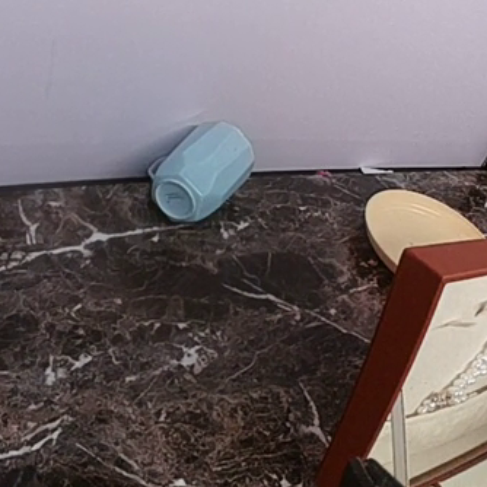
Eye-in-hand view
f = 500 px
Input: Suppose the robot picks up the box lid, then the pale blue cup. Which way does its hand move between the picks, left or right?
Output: left
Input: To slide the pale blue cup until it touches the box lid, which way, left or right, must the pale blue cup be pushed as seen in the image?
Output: right
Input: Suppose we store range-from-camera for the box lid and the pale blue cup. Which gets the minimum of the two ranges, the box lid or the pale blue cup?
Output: the box lid
